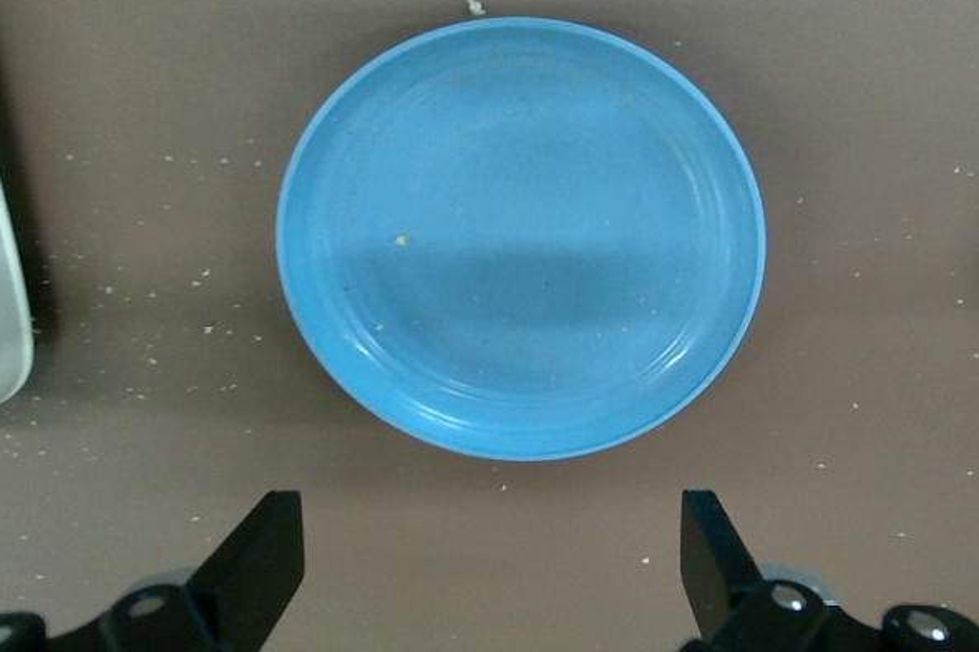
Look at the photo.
Tell me how to nudge the arm so it's aiming right at the round blue plate near x=523, y=221. Give it in m. Leave out the unit. Count left and down as positive. Answer: -0.005, -0.069
Estimate how much forward motion is left before the fingertips draw even with the round blue plate near x=523, y=221. Give it in m. Leave out the unit. Answer: 0.118
